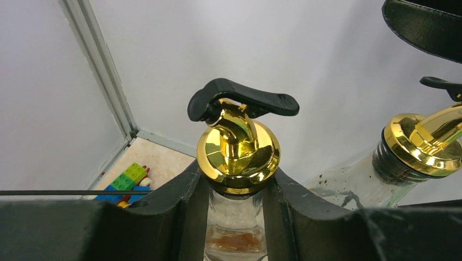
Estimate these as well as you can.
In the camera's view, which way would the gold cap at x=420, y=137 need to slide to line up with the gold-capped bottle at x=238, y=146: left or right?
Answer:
Left
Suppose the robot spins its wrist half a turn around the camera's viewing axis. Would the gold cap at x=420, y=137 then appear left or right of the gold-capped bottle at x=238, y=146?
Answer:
Left
